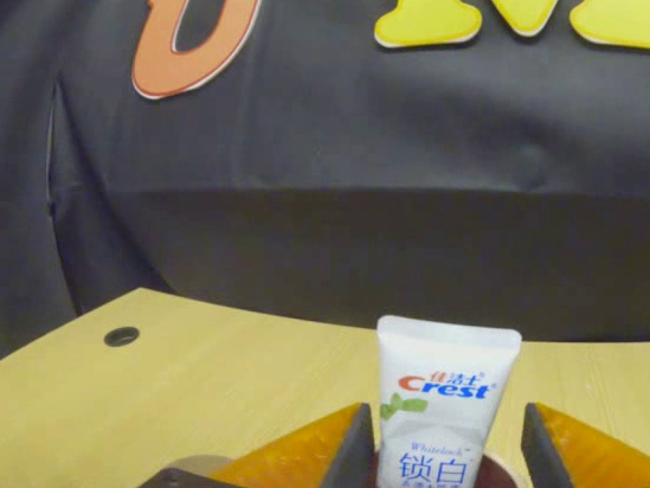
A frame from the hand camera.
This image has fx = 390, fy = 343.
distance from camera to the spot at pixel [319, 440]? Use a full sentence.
The spot at pixel [319, 440] appears at a camera distance of 0.111 m.

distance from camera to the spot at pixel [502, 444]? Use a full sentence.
The spot at pixel [502, 444] appears at a camera distance of 0.230 m.

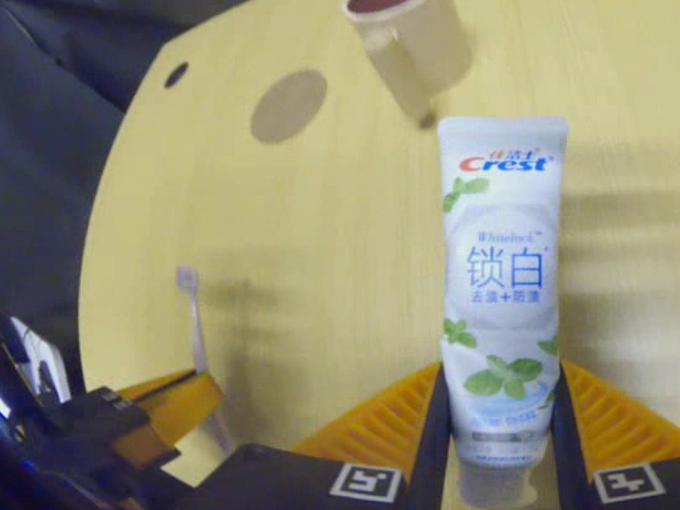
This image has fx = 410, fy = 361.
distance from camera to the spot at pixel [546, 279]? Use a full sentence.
The spot at pixel [546, 279] appears at a camera distance of 0.103 m.

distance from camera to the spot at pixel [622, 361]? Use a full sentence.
The spot at pixel [622, 361] appears at a camera distance of 0.171 m.

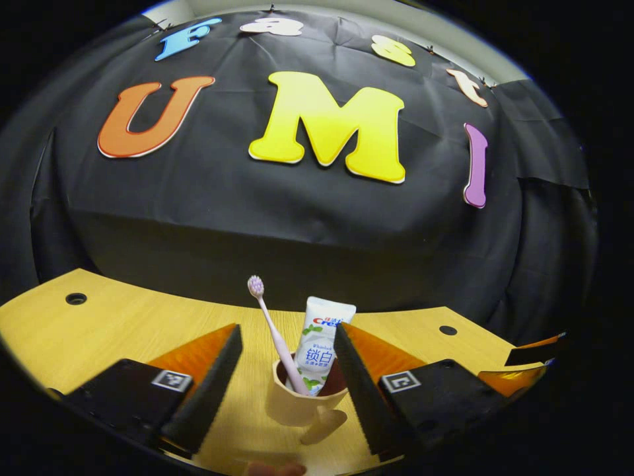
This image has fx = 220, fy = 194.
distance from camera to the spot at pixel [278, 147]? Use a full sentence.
The spot at pixel [278, 147] appears at a camera distance of 0.391 m.

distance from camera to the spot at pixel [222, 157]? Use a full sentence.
The spot at pixel [222, 157] appears at a camera distance of 0.372 m.

